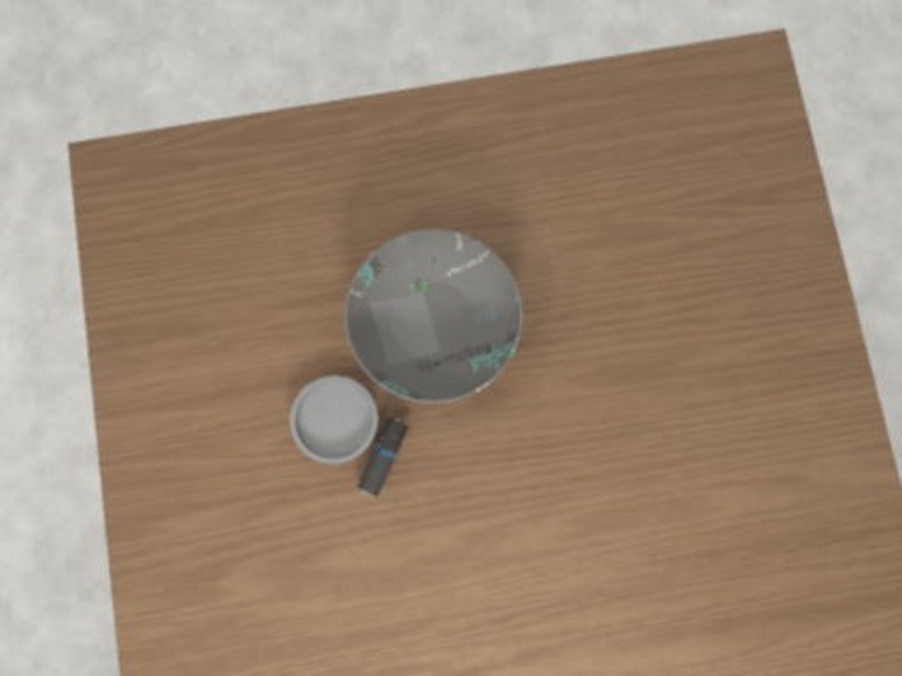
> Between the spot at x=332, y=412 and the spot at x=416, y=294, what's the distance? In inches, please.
5.4
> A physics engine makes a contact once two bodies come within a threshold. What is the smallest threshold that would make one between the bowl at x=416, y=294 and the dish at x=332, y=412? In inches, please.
0.8
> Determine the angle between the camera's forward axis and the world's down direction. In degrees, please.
10
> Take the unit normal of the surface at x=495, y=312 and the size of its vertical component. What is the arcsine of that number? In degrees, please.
51
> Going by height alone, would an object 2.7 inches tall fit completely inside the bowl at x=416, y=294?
no
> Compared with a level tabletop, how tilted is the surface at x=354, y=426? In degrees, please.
0
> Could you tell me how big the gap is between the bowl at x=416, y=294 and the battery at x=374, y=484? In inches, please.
1.0
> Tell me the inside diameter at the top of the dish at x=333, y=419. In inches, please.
2.8
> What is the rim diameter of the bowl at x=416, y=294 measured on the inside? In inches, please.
6.1
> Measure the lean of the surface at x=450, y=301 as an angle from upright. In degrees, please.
90
